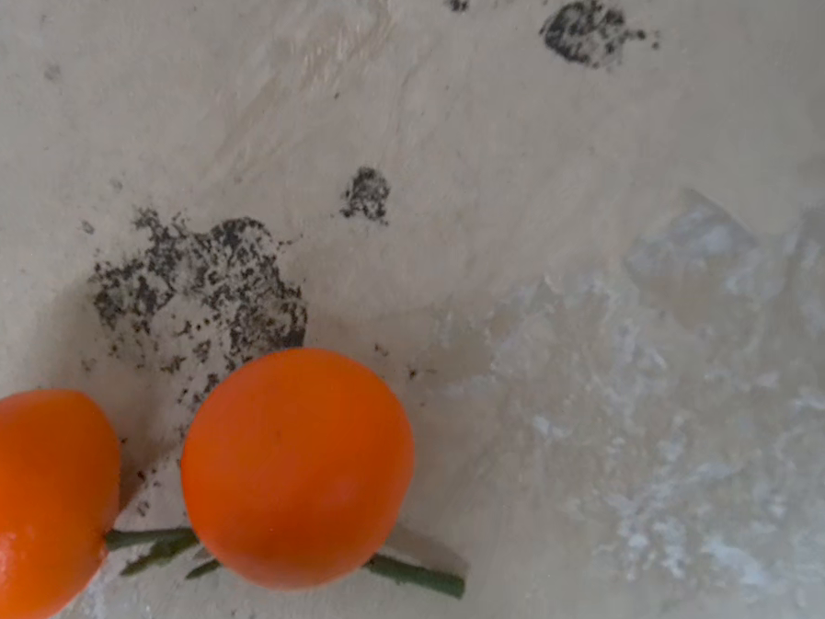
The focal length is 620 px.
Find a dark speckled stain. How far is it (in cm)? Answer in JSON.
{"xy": [200, 306], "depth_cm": 14.8}
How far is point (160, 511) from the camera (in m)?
0.144
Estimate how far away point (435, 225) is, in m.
0.140
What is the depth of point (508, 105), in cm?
14.0
